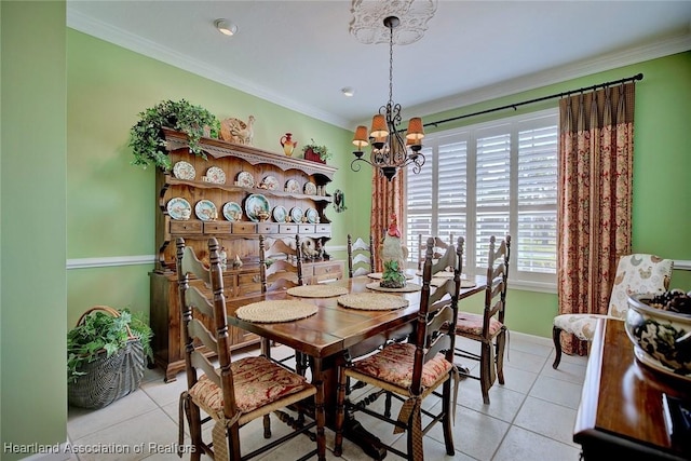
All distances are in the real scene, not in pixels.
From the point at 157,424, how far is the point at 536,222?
12.4 ft

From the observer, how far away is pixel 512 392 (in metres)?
2.42

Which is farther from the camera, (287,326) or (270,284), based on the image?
(270,284)

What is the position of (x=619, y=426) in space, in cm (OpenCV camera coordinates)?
(50, 36, 58)

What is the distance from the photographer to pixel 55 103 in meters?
1.67

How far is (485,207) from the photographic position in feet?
12.3

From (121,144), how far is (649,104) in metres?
4.66

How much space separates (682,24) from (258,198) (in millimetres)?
4032

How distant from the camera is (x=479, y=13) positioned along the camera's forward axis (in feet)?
7.81

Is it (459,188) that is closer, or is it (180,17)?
(180,17)

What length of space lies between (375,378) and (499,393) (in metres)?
1.35

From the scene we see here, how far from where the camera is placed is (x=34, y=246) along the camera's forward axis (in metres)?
1.61

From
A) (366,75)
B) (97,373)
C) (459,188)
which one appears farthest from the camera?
(459,188)

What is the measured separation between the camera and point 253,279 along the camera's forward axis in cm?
305

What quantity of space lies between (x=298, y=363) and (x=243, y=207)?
1.88 m

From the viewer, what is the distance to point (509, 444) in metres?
1.83

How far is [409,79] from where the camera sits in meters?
3.46

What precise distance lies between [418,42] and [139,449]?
138 inches

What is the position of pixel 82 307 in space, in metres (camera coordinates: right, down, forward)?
(-2.10, 0.61, 2.53)

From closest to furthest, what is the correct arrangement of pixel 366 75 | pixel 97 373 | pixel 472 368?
pixel 97 373
pixel 472 368
pixel 366 75

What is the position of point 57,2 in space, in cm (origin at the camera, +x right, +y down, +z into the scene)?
(-150, -119, 165)

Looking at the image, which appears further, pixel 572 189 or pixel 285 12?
pixel 572 189

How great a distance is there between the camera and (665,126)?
109 inches
